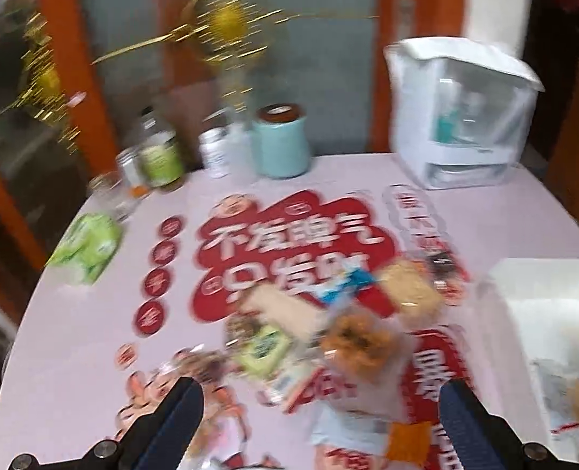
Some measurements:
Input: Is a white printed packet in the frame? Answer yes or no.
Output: yes
